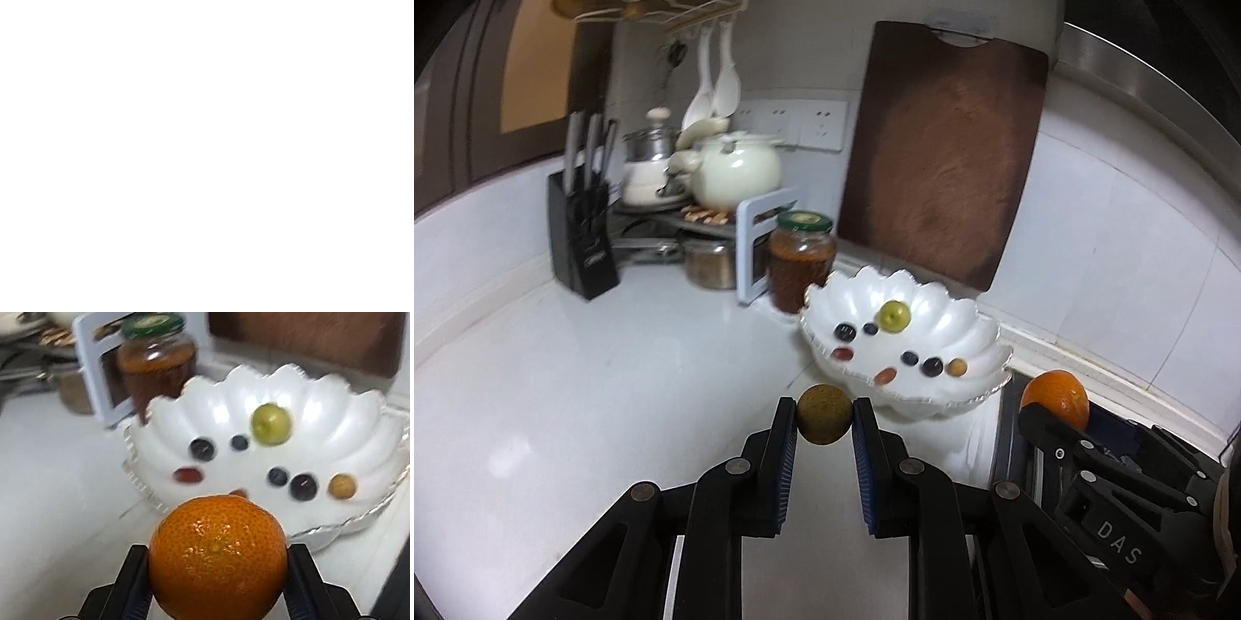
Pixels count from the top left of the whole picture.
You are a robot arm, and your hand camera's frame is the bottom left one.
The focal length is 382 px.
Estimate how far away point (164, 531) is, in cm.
11.1
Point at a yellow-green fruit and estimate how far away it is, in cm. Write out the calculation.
Position in the image: (270, 425)
Edge pixels: (271, 402), (271, 446)
Size in the image = 446 - 402 = 44 px
Physical size: about 5.0 cm
Distance = focal length * physical size / size in the image = 382 * 5.0 / 44 = 43.4 cm
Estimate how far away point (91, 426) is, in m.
0.545
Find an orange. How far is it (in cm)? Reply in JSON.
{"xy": [217, 562], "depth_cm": 10.1}
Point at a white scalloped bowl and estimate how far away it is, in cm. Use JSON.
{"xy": [343, 403], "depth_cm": 43.5}
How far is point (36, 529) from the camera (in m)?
0.377
